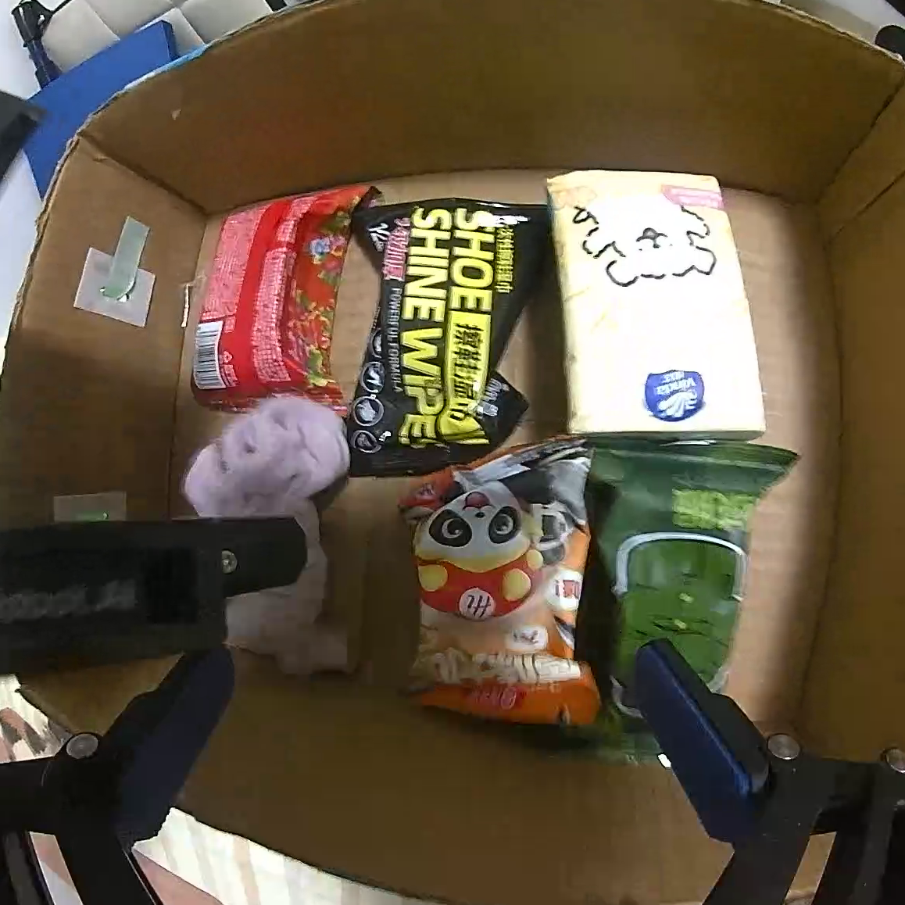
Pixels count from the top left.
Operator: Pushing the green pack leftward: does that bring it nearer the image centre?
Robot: yes
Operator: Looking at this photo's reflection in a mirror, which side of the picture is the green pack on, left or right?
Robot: left
